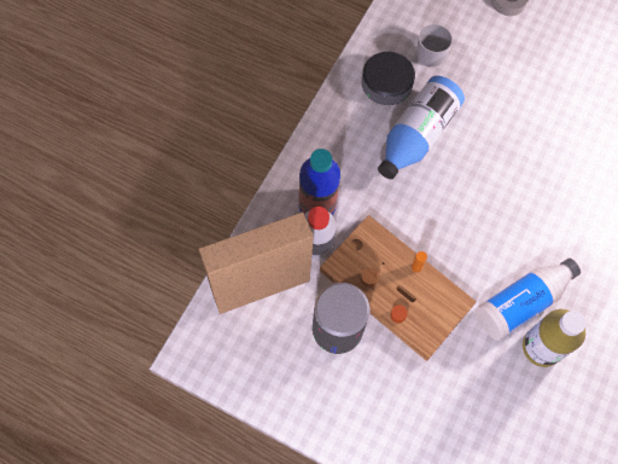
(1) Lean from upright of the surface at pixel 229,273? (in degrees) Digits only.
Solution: 0
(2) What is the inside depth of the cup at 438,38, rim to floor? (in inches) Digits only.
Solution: 1.6
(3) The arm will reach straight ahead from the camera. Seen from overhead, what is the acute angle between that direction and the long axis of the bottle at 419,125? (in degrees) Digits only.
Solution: 32
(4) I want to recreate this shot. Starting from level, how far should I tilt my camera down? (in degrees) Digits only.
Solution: 68
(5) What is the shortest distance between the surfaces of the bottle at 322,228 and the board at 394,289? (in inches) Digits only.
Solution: 0.3
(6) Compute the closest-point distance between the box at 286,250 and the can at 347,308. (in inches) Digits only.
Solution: 1.8
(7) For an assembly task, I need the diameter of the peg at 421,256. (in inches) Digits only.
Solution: 0.6
